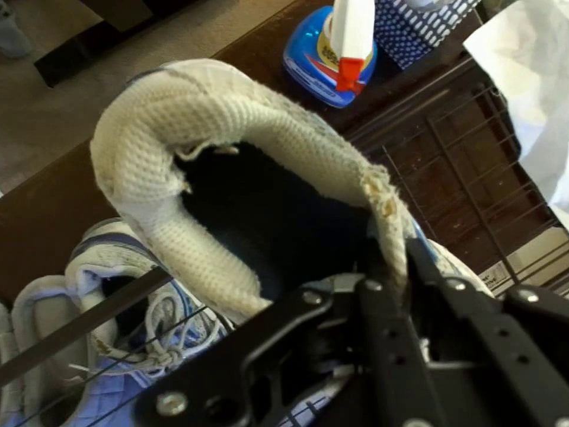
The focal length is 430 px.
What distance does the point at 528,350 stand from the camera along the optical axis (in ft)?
0.29

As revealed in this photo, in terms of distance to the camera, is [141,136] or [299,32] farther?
[299,32]

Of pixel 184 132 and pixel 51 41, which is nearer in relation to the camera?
pixel 184 132

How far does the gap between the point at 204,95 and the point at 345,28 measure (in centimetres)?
26.0

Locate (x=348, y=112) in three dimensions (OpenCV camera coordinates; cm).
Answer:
(9.0, -14.3, 61.1)

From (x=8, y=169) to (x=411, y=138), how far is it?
4.228 feet

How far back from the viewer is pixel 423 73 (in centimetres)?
60.2

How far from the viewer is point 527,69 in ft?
0.97

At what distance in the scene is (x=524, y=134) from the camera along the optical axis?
305 mm

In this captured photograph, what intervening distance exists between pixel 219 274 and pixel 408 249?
0.221ft

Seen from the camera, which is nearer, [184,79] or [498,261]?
[184,79]

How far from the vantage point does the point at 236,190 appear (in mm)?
163

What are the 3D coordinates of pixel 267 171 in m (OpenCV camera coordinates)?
(-0.006, -0.015, 0.161)

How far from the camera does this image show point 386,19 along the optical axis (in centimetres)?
52.6

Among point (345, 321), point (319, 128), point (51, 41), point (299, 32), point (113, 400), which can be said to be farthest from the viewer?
point (51, 41)

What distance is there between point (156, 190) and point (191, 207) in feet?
0.07

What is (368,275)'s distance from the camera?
0.14 m

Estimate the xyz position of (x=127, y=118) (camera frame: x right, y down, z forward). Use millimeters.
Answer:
(-46, -28, 132)

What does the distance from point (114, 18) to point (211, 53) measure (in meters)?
0.29

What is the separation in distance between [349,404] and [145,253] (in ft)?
1.16

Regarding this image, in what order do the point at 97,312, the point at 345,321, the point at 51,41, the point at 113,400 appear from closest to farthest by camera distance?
the point at 345,321
the point at 97,312
the point at 113,400
the point at 51,41

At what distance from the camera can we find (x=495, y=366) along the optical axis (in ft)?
0.28

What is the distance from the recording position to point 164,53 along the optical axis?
135.3 centimetres
